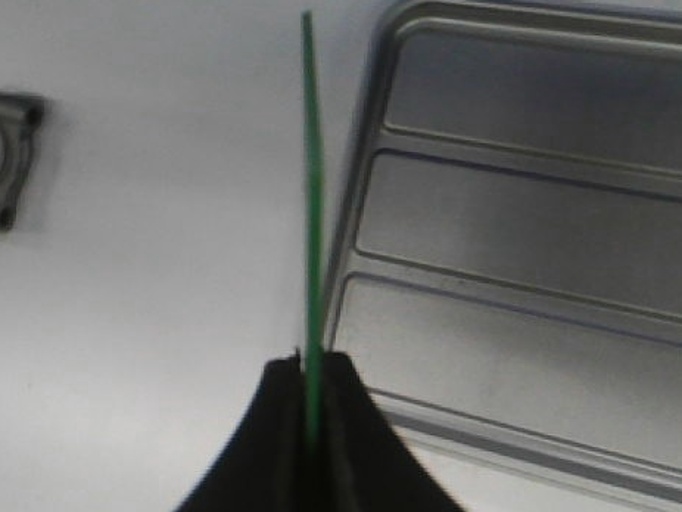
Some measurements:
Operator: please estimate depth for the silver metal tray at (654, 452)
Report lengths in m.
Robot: 0.231 m or so.
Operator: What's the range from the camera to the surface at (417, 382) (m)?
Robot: I'd estimate 0.247 m.
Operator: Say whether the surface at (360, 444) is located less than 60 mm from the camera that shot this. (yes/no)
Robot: No.
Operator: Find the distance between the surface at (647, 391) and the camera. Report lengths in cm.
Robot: I'd say 23.3 cm.
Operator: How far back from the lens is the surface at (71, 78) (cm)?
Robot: Roughly 28.4 cm from the viewpoint.
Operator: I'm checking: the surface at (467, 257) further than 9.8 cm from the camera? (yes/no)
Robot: Yes.
